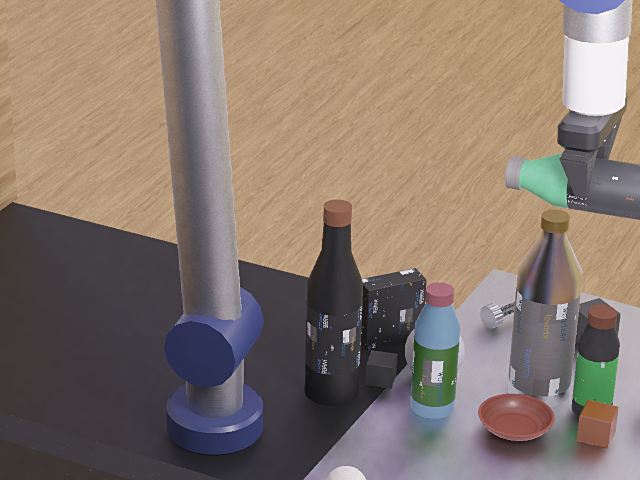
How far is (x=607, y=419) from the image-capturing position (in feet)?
6.250

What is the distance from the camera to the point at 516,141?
4.738m

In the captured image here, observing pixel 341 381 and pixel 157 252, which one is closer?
pixel 341 381

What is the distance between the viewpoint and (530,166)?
1.667 metres

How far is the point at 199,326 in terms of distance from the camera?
1823mm

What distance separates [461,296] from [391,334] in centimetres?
195.9

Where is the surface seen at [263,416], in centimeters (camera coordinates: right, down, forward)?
(-6.1, 19.1, 195.5)

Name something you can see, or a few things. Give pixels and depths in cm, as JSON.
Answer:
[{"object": "bottle", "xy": [546, 315], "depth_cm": 192.6}, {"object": "box", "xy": [391, 307], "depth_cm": 206.4}]

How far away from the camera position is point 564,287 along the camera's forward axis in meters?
1.911

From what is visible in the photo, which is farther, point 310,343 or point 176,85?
point 310,343

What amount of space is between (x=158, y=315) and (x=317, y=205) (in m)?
2.273

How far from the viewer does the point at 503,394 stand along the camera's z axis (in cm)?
197.0

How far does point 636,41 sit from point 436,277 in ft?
5.193

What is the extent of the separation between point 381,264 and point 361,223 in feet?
0.661

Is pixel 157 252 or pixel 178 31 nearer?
pixel 178 31

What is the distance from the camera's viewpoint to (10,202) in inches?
93.46

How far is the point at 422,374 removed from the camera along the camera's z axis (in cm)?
193.7

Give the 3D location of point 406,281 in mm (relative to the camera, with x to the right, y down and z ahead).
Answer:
(98, 47, 2060)
